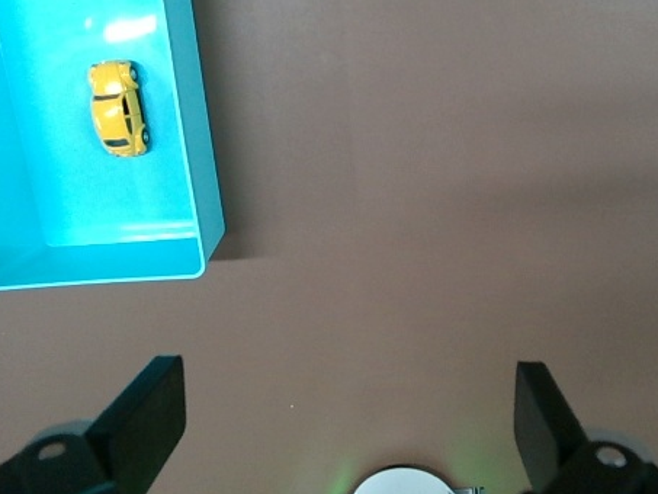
> Tell me the width of the yellow beetle car in the real world. Measure in cm. Round it. Leave out the unit.
5
